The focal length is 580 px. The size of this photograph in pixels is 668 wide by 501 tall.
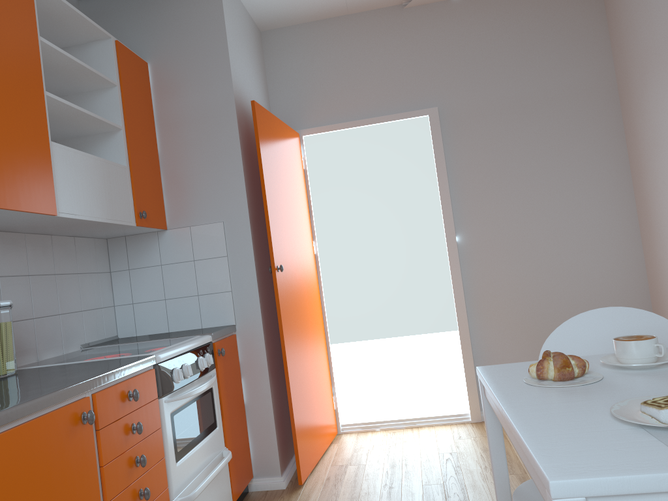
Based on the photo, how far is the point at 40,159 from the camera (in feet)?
6.82

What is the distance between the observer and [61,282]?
2717mm

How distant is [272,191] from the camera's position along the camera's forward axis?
3146 millimetres

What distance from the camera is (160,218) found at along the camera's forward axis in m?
3.04

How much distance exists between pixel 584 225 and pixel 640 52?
105 cm

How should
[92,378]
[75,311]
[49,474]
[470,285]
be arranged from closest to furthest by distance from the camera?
[49,474] → [92,378] → [75,311] → [470,285]

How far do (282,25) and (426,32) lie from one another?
985 millimetres

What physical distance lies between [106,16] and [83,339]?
5.83 feet

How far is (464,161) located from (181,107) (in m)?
1.83

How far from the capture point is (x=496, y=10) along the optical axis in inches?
149

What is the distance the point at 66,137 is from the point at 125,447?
1.64 meters

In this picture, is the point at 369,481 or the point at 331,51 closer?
the point at 369,481

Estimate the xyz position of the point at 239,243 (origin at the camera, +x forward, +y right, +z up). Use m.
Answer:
(3.06, -0.41, 0.00)

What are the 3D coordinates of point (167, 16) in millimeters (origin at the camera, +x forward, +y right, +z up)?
(3160, -813, 1243)

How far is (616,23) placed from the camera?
3541mm

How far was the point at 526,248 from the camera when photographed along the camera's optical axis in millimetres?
3709

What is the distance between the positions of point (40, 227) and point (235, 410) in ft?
4.09

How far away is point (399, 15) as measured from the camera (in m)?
3.88

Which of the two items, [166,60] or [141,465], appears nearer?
[141,465]

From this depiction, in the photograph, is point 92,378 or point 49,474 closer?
point 49,474

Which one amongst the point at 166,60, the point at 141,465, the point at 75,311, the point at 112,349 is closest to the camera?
the point at 141,465

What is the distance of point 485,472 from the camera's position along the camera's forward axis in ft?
9.33

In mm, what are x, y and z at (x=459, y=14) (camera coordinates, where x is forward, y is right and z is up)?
(3818, 943, 1515)
